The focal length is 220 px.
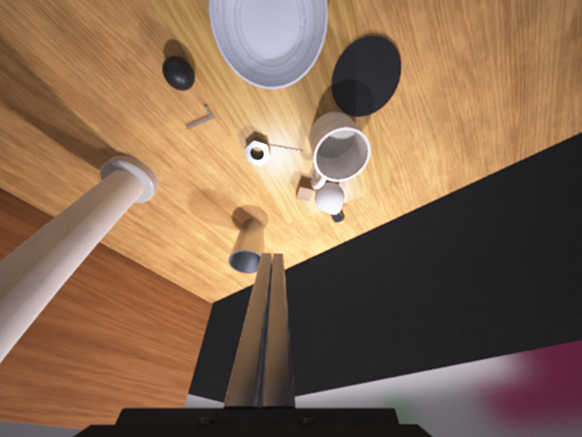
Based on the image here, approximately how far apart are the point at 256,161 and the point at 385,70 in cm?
23.4

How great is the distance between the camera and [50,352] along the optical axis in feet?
1.266

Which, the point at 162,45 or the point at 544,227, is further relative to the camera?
the point at 544,227

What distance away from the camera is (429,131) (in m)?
0.368

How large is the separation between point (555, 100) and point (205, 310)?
901 millimetres

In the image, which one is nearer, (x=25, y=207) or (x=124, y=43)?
(x=124, y=43)

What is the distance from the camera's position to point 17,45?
0.287 meters

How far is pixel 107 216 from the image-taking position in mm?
317

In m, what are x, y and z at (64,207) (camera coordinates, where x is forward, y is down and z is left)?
(0.454, -0.024, 0.475)

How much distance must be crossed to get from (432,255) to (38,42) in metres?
2.081

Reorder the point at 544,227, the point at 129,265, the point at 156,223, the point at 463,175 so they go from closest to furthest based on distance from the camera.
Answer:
the point at 463,175 → the point at 156,223 → the point at 129,265 → the point at 544,227

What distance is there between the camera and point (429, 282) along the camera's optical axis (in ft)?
6.327

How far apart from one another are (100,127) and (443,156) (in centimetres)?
59.4

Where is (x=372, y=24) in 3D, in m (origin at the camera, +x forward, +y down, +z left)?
(0.281, -0.251, -0.105)

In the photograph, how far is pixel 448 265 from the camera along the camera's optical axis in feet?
5.847

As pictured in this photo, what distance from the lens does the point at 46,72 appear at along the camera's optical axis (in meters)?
0.306

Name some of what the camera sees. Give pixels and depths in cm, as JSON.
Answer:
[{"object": "bowl", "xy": [270, 35], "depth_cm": 28.2}, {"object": "mug", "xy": [337, 148], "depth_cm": 38.0}, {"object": "nut", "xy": [254, 157], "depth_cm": 37.9}, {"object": "ball", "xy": [178, 72], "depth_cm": 27.7}, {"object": "hex key", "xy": [202, 120], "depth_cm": 34.5}, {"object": "bulb", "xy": [331, 200], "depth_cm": 38.9}]

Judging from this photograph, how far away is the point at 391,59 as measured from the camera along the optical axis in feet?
0.986
